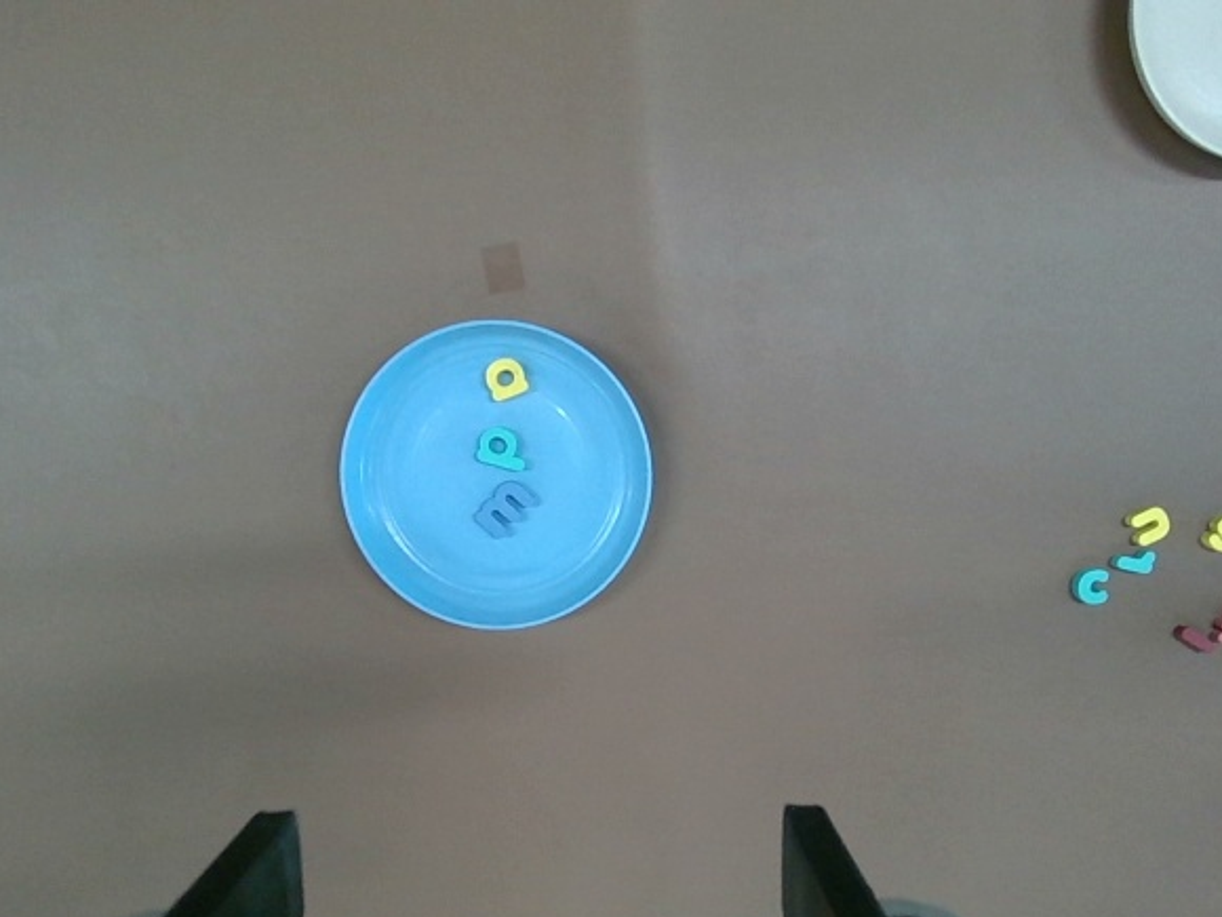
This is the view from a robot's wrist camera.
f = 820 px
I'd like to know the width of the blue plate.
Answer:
~7.7 inches
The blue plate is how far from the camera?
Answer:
~21.1 inches
